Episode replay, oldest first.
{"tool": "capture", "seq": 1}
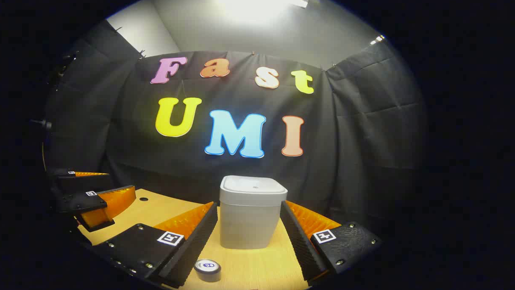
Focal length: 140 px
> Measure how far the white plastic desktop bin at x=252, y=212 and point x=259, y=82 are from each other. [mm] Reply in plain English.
approx 869 mm
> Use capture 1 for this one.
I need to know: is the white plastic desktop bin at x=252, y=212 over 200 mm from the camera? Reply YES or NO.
YES
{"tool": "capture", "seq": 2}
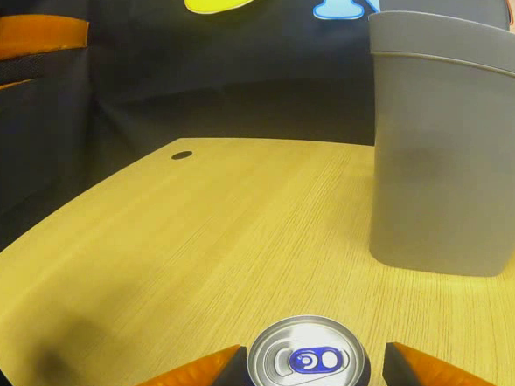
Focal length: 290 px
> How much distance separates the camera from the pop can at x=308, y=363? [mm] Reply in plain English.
Approximately 110 mm.
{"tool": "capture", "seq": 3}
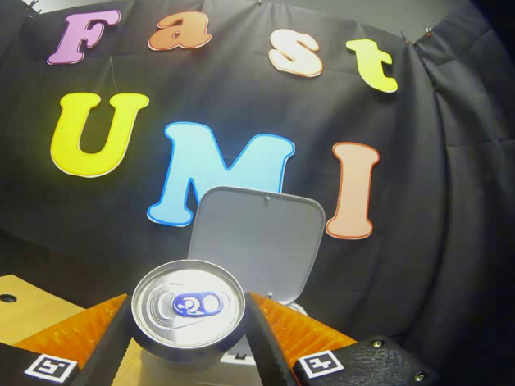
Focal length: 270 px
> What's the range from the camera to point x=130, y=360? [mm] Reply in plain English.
It's about 395 mm away.
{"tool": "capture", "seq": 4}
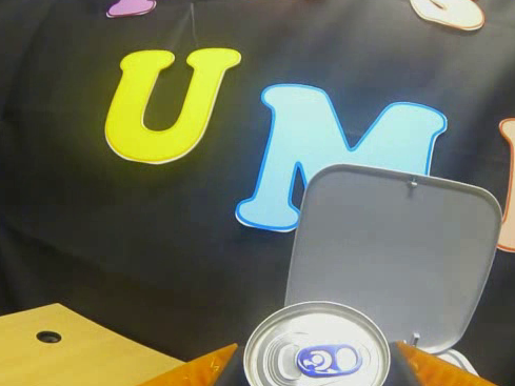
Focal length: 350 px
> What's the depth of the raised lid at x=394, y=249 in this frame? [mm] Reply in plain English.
That's 288 mm.
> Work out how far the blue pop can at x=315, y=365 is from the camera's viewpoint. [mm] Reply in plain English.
Roughly 120 mm from the viewpoint.
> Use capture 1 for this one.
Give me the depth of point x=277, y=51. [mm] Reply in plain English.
901 mm from the camera.
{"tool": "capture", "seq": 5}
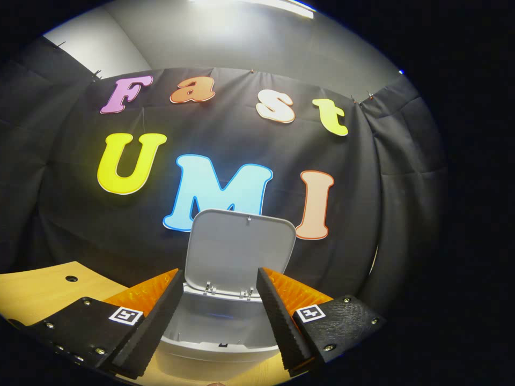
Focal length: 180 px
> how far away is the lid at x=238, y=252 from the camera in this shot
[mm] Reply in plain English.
The depth is 296 mm.
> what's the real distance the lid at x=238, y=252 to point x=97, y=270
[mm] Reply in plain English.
My estimate is 666 mm.
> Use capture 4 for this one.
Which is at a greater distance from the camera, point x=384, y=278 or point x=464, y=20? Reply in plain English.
Point x=464, y=20.
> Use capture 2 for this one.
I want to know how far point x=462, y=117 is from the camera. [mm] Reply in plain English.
Roughly 165 mm.
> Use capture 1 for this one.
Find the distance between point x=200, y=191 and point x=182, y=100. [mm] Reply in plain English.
About 655 mm.
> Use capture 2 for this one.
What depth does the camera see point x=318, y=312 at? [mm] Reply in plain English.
Roughly 238 mm from the viewpoint.
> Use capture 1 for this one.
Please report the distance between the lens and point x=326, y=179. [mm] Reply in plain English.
Point x=326, y=179 sits about 858 mm away.
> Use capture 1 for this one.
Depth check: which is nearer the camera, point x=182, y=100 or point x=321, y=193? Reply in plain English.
Point x=182, y=100 is closer to the camera.
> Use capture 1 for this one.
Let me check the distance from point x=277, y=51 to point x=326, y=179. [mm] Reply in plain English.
They're about 1259 mm apart.
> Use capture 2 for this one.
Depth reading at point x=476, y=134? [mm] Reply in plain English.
165 mm, roughly.
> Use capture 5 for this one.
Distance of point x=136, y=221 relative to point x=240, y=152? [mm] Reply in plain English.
Roughly 472 mm in a straight line.
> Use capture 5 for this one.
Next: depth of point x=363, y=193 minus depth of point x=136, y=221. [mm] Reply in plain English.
It's 195 mm farther away.
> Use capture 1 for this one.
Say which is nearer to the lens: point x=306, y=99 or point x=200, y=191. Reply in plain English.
Going with point x=200, y=191.
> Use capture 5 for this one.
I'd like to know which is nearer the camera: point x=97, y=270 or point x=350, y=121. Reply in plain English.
Point x=97, y=270 is closer.
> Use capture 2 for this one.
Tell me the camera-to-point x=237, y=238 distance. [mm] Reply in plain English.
About 358 mm from the camera.
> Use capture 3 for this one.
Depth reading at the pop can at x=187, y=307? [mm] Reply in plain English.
125 mm, roughly.
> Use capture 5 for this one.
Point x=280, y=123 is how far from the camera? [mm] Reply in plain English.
About 663 mm.
